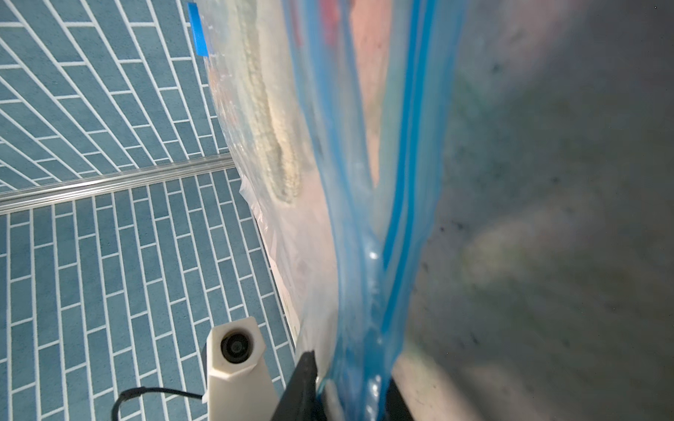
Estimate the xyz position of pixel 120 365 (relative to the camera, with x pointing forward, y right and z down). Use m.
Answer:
(0.545, -0.481, 0.321)

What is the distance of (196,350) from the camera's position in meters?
0.591

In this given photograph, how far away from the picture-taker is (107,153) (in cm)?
60.1

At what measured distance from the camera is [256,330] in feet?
0.552

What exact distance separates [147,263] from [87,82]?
387mm

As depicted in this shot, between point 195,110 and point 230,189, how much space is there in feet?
0.761

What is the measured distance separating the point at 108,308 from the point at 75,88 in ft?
1.443

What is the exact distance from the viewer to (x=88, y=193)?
2.127ft

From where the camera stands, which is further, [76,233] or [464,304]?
[76,233]

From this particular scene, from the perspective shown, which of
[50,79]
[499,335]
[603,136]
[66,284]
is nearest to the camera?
[603,136]

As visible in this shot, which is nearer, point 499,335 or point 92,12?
point 499,335

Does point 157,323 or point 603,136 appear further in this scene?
point 157,323

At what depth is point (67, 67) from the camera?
1.393 feet

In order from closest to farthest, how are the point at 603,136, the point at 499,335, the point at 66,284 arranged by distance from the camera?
the point at 603,136 < the point at 499,335 < the point at 66,284

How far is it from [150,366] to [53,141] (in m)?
0.495

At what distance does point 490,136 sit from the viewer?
0.052 meters

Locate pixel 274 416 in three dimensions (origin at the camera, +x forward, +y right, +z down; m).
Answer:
(0.063, -0.016, 0.049)

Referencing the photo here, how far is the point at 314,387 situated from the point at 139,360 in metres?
0.700

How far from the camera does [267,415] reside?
0.452 feet

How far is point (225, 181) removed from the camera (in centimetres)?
76.7

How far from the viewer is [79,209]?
0.635 metres

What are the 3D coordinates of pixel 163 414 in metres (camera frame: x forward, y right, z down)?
(0.533, -0.378, 0.413)

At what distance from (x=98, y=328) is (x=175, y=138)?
1.472 ft
